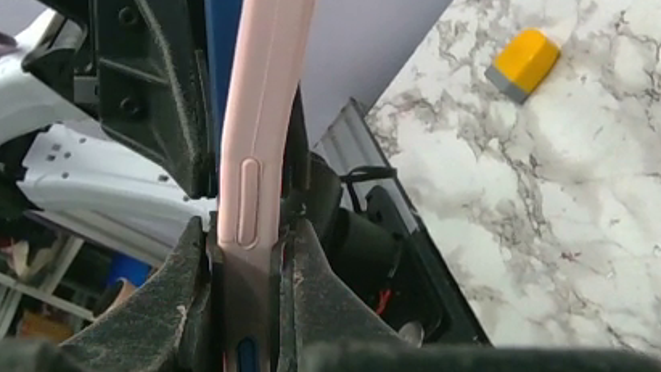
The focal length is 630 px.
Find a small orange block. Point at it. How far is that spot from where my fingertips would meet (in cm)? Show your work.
Where the fingertips would meet: pixel (260, 234), depth ≈ 14.9 cm
Small orange block: pixel (521, 62), depth ≈ 48.7 cm
Forward = object depth − fingertip depth = 48.7 − 14.9 = 33.8 cm
Right of the fingertips ≈ 18.9 cm
Down from the fingertips ≈ -8.8 cm
Total distance = √(forward² + right² + down²) = √(33.8² + 18.9² + (-8.8)²) = 39.7 cm
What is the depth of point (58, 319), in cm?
256.2
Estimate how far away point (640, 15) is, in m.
0.430
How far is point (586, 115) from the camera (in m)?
0.431
